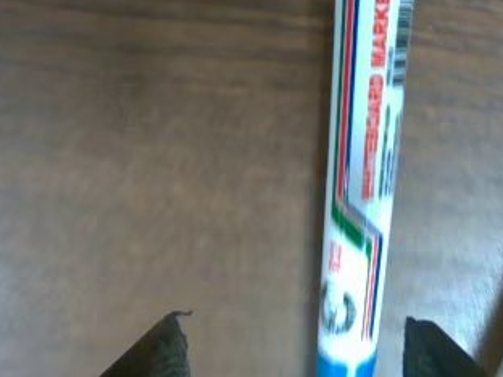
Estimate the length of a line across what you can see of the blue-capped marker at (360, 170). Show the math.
Actual span ~ 1.4 cm
Edge pixels: (328, 168), (396, 173)
Span in pixels = sqrt((396 - 328)**2 + (173 - 168)**2) = 68 px
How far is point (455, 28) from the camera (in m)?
0.12
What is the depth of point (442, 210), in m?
0.13
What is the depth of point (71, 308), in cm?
14.6
